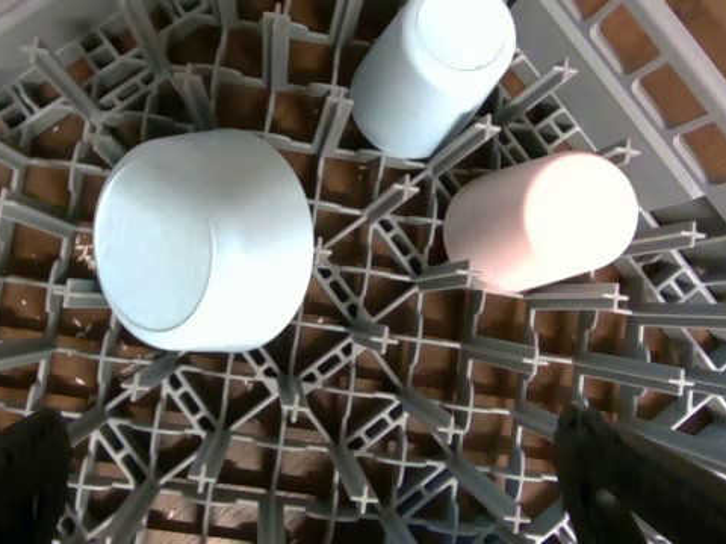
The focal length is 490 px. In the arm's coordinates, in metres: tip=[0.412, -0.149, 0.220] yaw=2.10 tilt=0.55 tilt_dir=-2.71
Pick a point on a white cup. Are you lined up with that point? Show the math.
White cup: at (203, 219)
Where the gripper would land: (281, 365)
Gap right in the picture ≈ -0.035 m
Gap up in the picture ≈ 0.068 m
Picture right, in the arm's axes = (cos(yaw), sin(yaw)) = (cos(2.10), sin(2.10)) = (-0.505, 0.863)
Picture up, in the arm's axes = (-sin(yaw), cos(yaw)) = (-0.863, -0.505)
Move = gap right × picture right + gap up × picture up = -0.035 × (-0.505, 0.863) + 0.068 × (-0.863, -0.505) = (-0.041, -0.065) m
Goal = tip + move = (0.412, -0.149) + (-0.041, -0.065) = (0.371, -0.214) m
Length of the move = √((-0.041)² + (-0.065)²) = 0.077 m
Lined up (within 0.02 m)? 0.077 ≥ 0.02, so no
